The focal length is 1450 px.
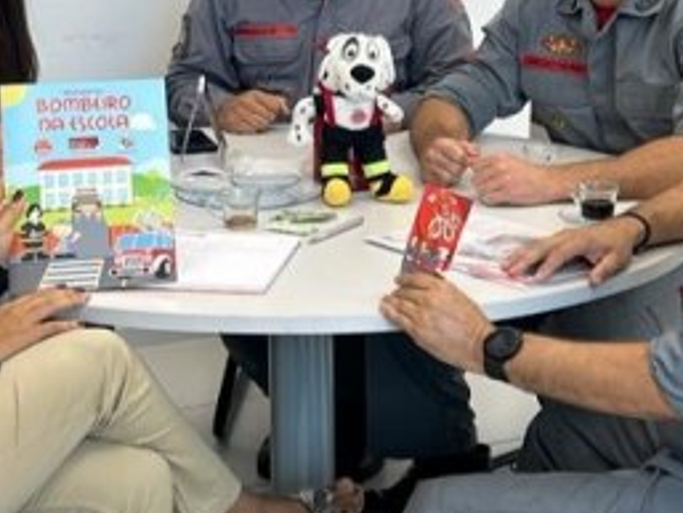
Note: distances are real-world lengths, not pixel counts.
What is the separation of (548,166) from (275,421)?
0.62 m

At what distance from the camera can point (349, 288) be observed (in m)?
1.88

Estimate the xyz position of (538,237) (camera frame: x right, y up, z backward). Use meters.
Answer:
(0.28, 0.03, -2.10)

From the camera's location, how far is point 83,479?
1773 millimetres

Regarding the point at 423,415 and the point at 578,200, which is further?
the point at 423,415

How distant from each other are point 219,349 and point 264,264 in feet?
6.01

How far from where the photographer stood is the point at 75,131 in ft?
6.31

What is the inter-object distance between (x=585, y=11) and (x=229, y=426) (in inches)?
48.0

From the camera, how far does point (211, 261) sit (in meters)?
1.97

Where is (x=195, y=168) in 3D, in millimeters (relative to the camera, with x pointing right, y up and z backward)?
(-252, 149, -2508)

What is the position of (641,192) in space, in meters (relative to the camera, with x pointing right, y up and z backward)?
(0.46, 0.10, -2.27)

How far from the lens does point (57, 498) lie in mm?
1766

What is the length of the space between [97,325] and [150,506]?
252 millimetres

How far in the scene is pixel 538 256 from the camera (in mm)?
1940

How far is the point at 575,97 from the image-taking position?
2.68 metres

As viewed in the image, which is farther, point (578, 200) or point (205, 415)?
point (205, 415)

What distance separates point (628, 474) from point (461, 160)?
0.71 m

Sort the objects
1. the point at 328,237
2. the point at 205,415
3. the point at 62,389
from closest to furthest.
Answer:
the point at 62,389 < the point at 328,237 < the point at 205,415

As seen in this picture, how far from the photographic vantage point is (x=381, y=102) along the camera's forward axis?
2.30 meters

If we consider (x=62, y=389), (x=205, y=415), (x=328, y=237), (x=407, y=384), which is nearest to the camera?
(x=62, y=389)

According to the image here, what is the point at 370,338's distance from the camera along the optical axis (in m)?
2.75

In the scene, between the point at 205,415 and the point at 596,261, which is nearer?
the point at 596,261

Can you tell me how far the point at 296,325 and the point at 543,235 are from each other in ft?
1.65
